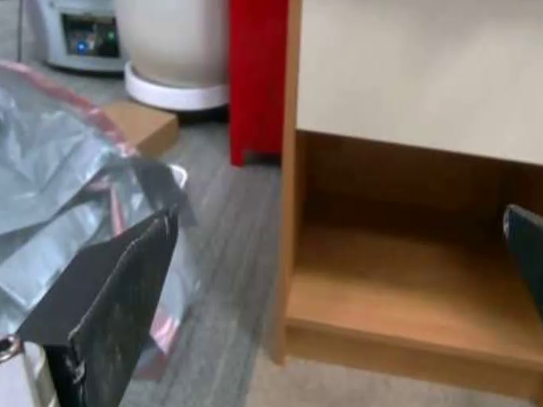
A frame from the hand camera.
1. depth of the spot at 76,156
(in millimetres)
Roughly 586 mm.
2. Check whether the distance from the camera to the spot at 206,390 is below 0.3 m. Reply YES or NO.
NO.
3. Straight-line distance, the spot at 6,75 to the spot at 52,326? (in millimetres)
Around 681 mm, point to point.
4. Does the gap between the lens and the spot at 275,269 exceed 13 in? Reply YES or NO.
YES.
